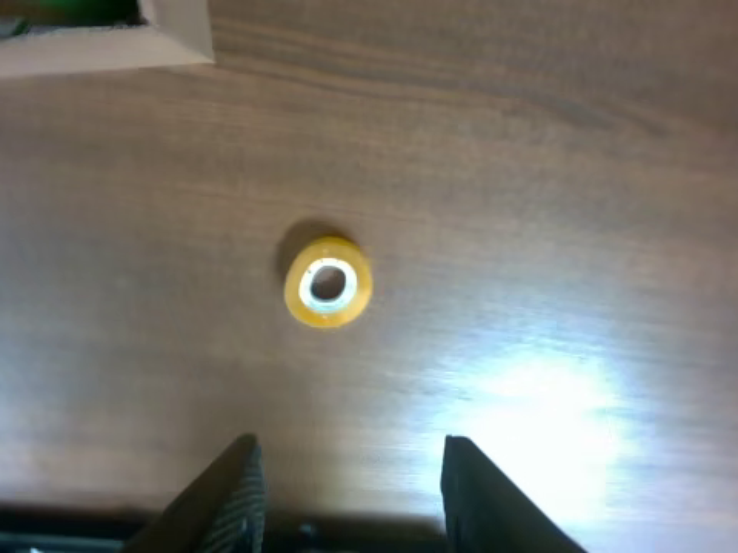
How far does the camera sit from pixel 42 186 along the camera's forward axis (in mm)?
304

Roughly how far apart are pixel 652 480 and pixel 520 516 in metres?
0.400

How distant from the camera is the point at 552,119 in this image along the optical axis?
0.311m

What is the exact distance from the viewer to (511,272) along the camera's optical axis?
33.6 cm

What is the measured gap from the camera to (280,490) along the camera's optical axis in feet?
1.218

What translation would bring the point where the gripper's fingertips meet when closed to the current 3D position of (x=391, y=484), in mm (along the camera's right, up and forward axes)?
(19, -122, 280)

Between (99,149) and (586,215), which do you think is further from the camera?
(586,215)

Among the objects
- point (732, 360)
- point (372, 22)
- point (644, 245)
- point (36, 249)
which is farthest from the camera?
point (732, 360)

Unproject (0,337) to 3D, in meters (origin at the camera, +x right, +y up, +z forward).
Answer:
(-0.249, -0.041, 0.328)

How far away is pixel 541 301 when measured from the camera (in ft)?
1.124

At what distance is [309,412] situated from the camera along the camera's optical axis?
35.5 centimetres

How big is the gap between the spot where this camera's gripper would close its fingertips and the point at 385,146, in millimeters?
244

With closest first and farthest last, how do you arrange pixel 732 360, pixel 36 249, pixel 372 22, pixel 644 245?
pixel 372 22, pixel 36 249, pixel 644 245, pixel 732 360

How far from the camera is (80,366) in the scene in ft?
1.105

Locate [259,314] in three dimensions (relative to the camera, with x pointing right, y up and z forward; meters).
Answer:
(-0.074, -0.025, 0.334)

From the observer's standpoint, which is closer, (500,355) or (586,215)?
(586,215)

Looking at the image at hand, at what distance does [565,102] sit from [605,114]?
27 mm

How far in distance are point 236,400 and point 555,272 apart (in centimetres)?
23.7

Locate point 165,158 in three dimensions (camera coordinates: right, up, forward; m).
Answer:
(-0.126, 0.073, 0.304)

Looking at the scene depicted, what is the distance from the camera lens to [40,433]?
1.144ft

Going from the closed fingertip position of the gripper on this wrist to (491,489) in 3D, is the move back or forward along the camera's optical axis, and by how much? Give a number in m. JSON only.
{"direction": "back", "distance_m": 0.024}

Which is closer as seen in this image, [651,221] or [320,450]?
[651,221]

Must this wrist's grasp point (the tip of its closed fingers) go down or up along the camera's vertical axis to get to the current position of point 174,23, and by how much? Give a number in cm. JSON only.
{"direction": "up", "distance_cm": 14.9}

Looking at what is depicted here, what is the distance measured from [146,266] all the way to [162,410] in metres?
0.106

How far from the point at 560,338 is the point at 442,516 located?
165 mm

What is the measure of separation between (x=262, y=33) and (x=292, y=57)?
2.2 centimetres

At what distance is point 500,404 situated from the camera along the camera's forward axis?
36.1 cm
